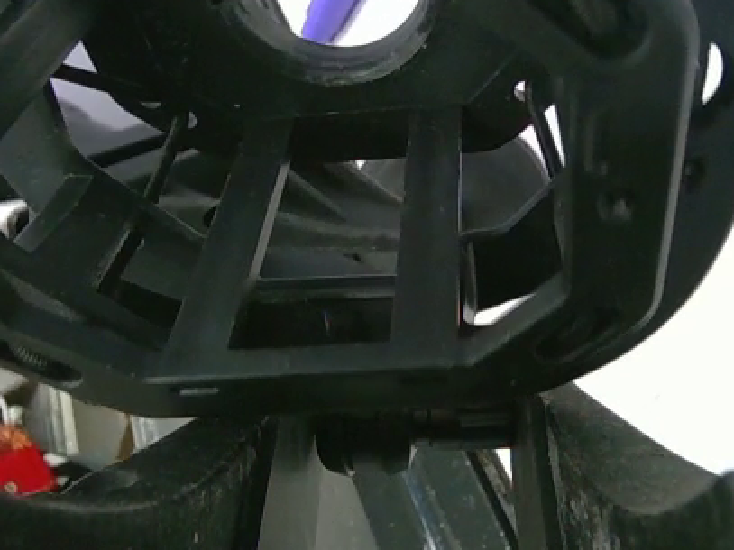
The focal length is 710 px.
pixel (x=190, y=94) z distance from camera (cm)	12.2
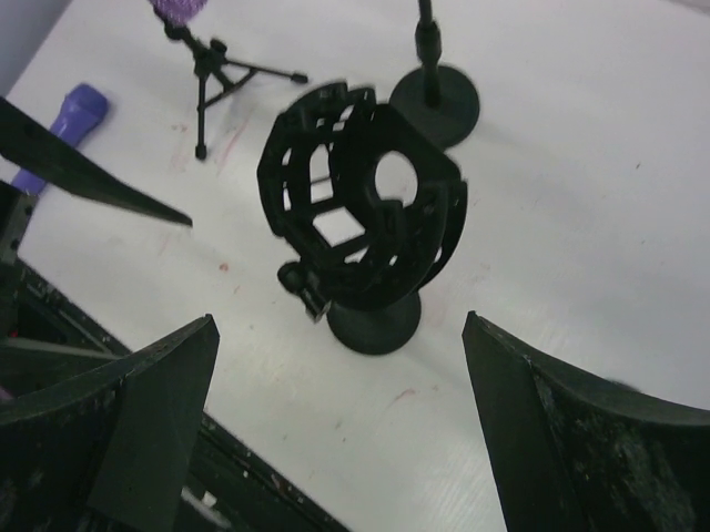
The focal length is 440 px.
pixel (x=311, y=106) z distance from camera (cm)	19.0
